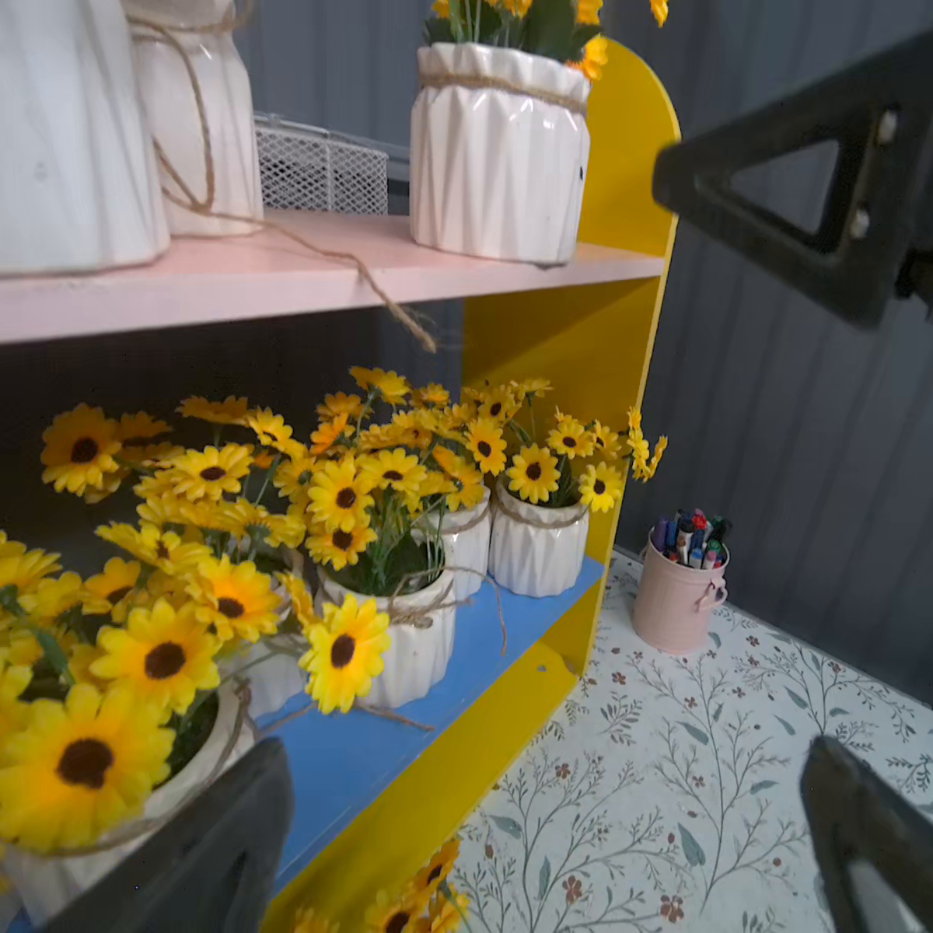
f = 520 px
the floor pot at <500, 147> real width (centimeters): 8.6
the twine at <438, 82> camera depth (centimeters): 23.7
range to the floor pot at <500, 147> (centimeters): 23.4
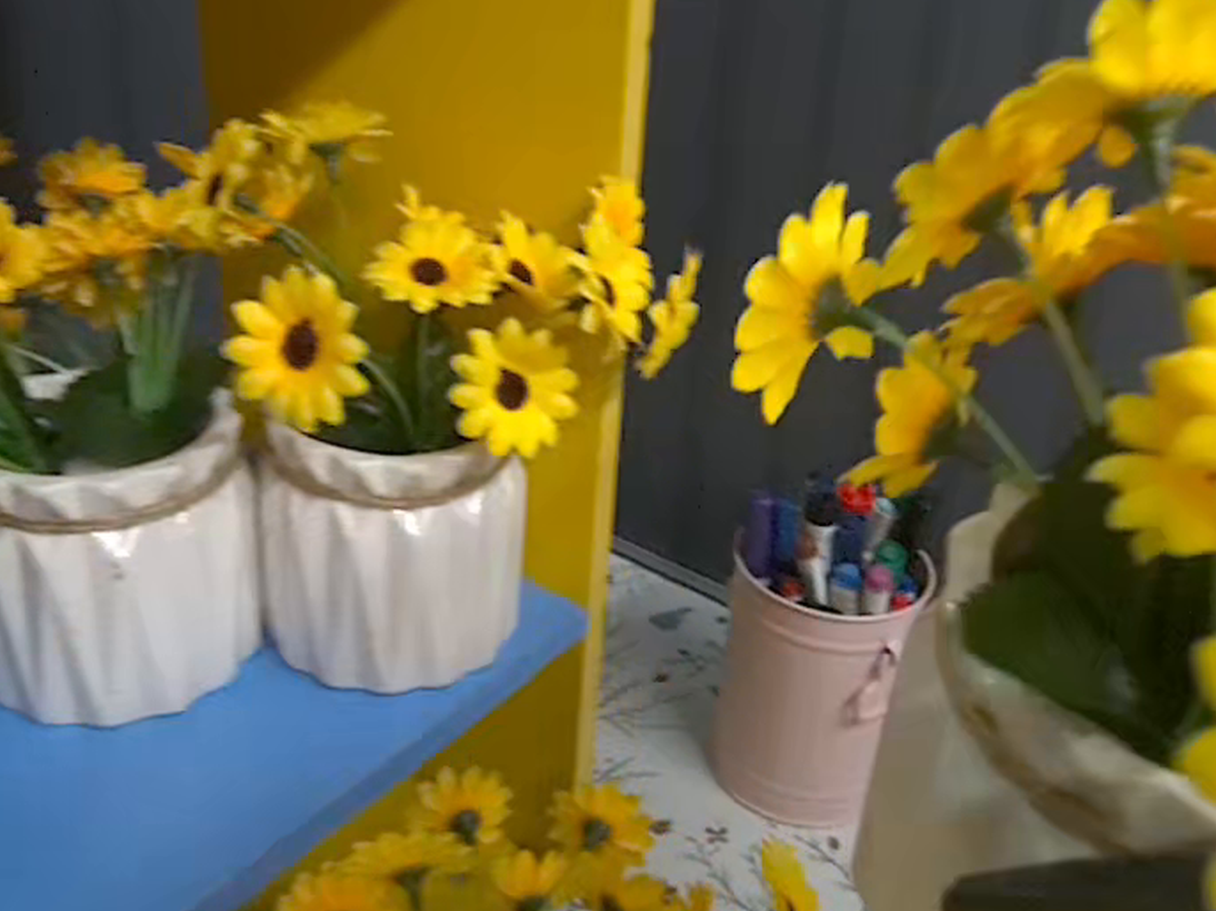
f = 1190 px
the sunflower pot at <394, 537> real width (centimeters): 8.5
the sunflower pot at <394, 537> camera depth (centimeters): 37.4
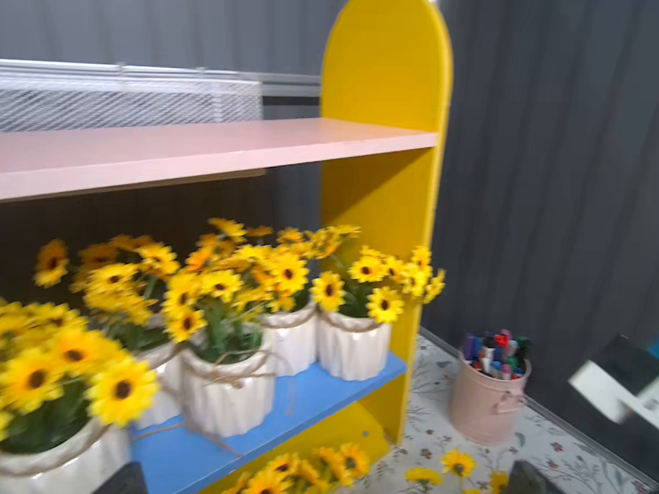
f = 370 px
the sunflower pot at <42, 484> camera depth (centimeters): 26.2
